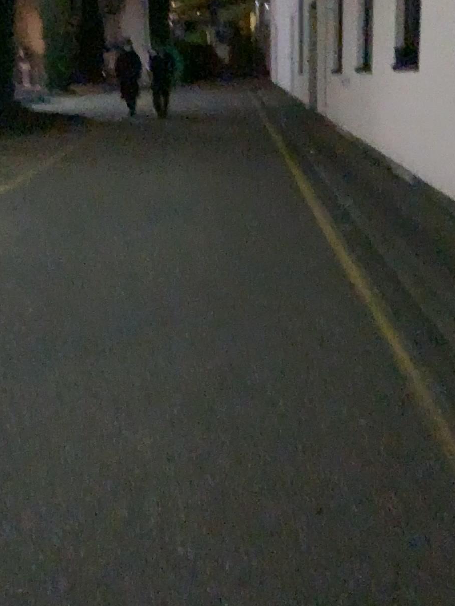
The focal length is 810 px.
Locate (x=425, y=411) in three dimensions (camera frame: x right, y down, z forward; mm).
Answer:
(796, 441, 3329)

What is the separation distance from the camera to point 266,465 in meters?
2.90

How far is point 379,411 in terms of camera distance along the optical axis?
333 cm

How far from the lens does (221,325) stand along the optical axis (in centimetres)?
437

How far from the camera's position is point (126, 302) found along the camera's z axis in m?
4.75

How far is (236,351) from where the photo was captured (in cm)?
400

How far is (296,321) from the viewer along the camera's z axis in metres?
4.42

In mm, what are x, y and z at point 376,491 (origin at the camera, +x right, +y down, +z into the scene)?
(492, 627, 2735)

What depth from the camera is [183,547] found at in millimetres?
2403

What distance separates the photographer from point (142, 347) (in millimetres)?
4038

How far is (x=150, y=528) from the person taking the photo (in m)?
2.49

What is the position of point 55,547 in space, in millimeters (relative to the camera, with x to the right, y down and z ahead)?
(-512, 729, 2385)
